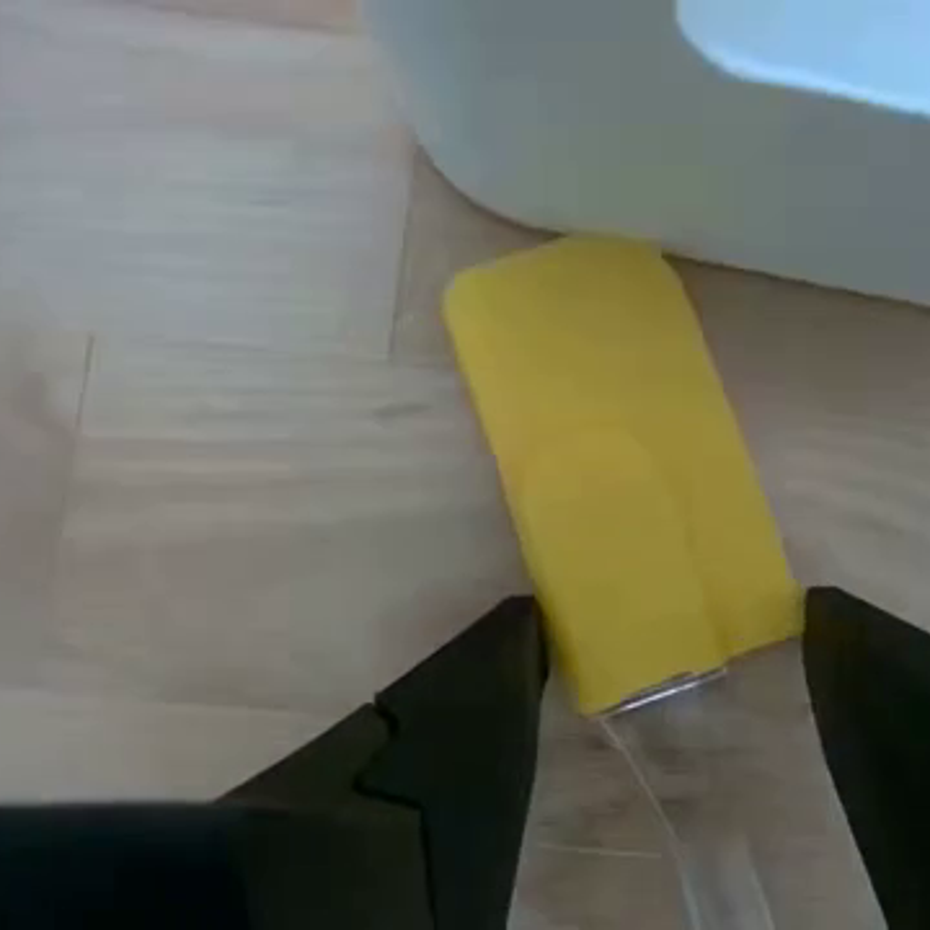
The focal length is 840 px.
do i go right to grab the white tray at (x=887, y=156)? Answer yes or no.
yes
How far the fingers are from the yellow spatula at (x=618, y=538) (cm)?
about 1.2 cm
